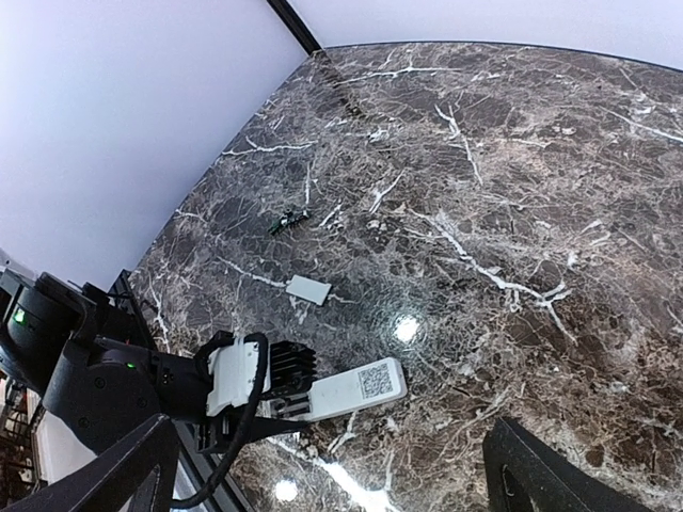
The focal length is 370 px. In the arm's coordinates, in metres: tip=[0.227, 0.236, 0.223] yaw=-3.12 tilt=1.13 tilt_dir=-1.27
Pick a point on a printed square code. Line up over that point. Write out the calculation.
Printed square code: pixel (376, 383)
Going straight down, the gripper lands at: (469, 456)
Error right in the picture ≈ -0.069 m
Error up in the picture ≈ 0.071 m
Picture right, in the arm's axes = (cos(yaw), sin(yaw)) = (cos(-3.12), sin(-3.12)) = (-1.000, -0.022)
Picture up, in the arm's axes = (-sin(yaw), cos(yaw)) = (0.022, -1.000)
Move = error right · picture right + error up · picture up = -0.069 · (-1.000, -0.022) + 0.071 · (0.022, -1.000) = (0.071, -0.069) m
New position = tip + move = (0.227, 0.236) + (0.071, -0.069) = (0.298, 0.167) m
Length of the move = √(0.071² + (-0.069)²) = 0.099 m
Already lined up (within 0.02 m)? 0.099 ≥ 0.02, so no
